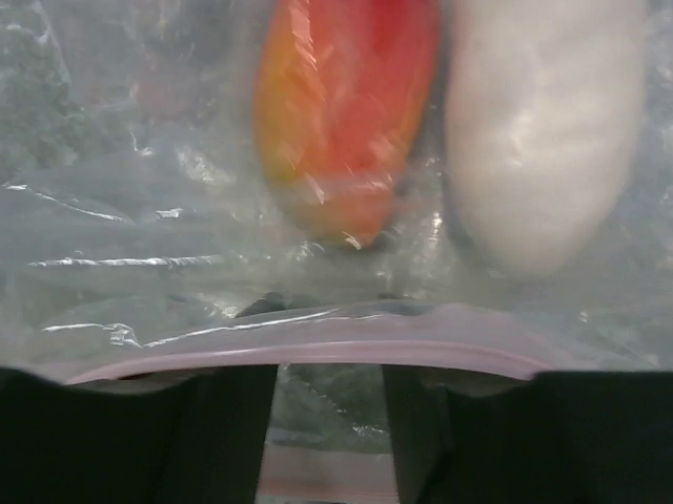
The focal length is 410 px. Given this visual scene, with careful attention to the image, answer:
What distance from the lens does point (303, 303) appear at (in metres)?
0.16

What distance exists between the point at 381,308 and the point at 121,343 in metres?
0.11

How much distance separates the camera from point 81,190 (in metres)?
0.18

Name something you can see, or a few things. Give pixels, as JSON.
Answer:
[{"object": "pale pink zip strip", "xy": [315, 352]}]

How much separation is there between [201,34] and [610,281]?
193mm

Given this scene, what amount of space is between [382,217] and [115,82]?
5.40 inches

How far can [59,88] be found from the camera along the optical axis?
0.19 meters

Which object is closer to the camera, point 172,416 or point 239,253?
point 172,416

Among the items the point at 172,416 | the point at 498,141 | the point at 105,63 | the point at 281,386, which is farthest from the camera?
the point at 105,63

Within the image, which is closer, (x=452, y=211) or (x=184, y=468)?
(x=184, y=468)

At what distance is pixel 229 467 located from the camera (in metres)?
0.08

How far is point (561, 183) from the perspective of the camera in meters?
0.14

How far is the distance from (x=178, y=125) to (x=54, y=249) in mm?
77

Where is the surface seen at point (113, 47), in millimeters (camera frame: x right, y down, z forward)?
(-106, -93, 188)

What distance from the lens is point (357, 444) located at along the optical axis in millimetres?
149

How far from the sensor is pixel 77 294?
0.572 feet

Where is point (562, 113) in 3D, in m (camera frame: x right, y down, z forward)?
(0.070, -0.044, 0.132)

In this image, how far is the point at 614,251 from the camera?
0.14m
